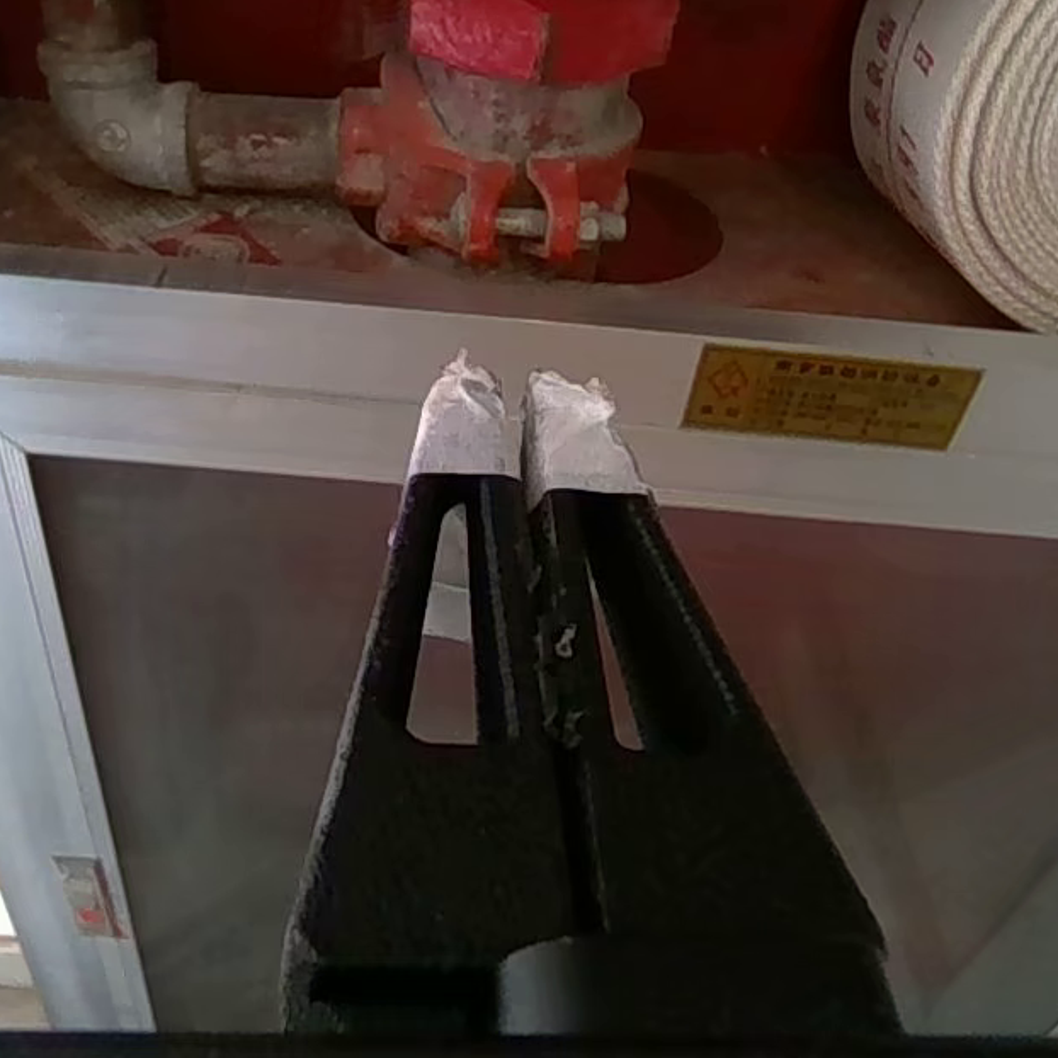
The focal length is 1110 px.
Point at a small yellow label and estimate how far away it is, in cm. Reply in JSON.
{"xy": [767, 392], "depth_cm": 37.8}
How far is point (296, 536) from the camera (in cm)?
43.8
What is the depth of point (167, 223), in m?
0.419
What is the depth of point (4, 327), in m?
0.381
